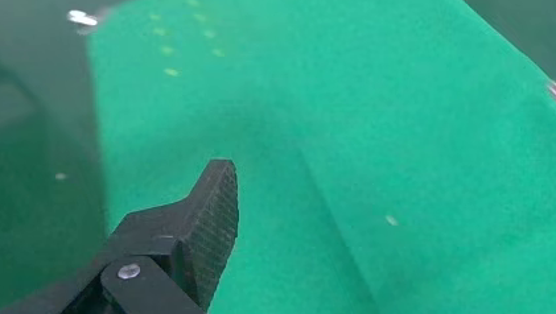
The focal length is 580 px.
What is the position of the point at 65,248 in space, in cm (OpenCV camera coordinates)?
(-50.7, 22.4, 153.0)

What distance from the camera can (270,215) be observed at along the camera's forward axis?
0.700 m

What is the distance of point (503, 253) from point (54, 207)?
134.9cm

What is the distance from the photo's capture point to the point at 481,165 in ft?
2.070

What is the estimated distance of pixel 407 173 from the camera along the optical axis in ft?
2.177

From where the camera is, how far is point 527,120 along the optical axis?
0.642 m

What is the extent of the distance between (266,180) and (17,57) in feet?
5.838

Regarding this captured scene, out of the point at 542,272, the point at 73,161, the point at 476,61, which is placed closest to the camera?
the point at 542,272

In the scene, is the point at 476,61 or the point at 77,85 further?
the point at 77,85

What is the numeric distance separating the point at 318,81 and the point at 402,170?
0.700 feet

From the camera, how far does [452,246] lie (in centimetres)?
58.6

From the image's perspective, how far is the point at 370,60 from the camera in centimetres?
80.9

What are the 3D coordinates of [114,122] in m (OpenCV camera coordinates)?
(-0.240, -0.053, 0.928)

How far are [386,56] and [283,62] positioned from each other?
16.0cm

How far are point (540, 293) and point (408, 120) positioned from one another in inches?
10.86

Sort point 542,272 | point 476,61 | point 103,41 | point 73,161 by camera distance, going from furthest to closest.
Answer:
point 73,161 > point 103,41 > point 476,61 > point 542,272

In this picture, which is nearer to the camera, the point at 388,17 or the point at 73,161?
the point at 388,17

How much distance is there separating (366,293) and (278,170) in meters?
0.215

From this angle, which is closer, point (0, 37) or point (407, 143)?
point (407, 143)

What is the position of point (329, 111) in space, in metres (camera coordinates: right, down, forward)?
(0.071, -0.061, 0.773)

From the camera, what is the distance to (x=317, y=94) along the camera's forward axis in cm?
80.4

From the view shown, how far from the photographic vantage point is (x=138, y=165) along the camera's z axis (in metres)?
0.847

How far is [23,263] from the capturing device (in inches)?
61.09
